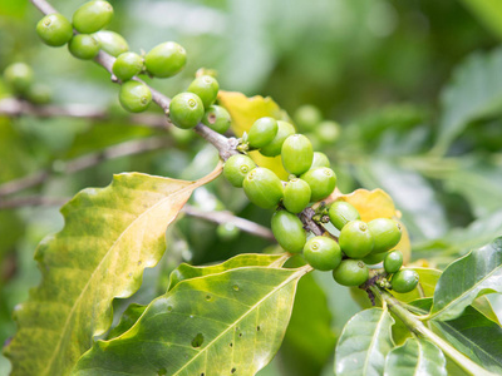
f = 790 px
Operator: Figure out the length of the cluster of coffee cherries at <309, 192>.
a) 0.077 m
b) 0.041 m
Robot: a)
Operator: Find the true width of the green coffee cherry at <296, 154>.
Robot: 0.011 m
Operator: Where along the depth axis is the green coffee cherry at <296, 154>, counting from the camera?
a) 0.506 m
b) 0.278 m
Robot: b)
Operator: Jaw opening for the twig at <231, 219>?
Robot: 0.004 m
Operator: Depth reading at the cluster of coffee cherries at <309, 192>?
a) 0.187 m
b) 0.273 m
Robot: b)
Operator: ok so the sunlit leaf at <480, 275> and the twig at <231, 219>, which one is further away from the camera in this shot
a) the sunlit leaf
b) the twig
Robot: b)
